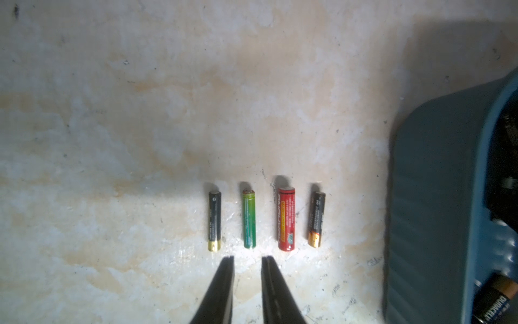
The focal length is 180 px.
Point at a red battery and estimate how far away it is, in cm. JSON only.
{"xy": [286, 192], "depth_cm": 13.9}
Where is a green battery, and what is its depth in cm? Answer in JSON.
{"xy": [249, 195], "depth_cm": 14.0}
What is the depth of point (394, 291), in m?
0.155
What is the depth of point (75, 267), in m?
0.139
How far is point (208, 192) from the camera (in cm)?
14.5
